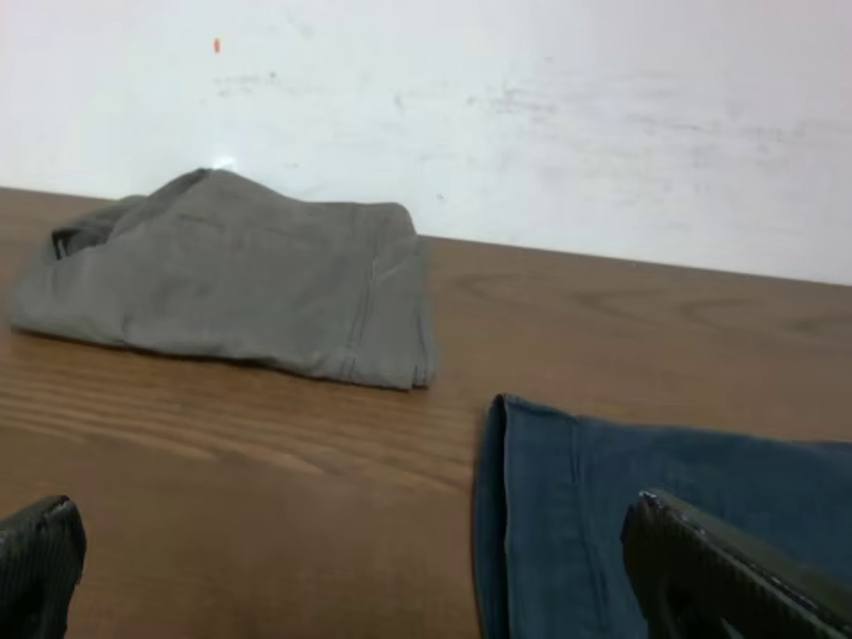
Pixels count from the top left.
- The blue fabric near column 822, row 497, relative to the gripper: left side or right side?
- Right
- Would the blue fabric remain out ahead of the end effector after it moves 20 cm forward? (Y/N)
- N
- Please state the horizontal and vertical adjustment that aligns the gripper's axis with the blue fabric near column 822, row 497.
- Right: 25.5 cm and down: 15.1 cm
